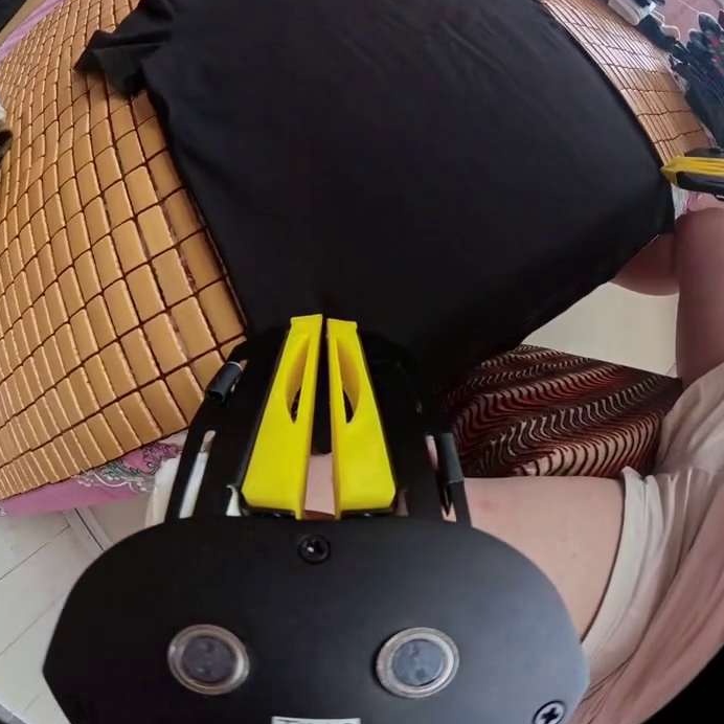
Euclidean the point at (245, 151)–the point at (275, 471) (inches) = 7.5
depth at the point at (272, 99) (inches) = 5.7
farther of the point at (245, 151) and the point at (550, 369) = point at (550, 369)
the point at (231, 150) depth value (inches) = 5.8
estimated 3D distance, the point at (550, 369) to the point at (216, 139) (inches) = 21.3
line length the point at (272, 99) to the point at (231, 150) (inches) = 2.0
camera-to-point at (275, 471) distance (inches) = 2.6
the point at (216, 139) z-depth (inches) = 5.7
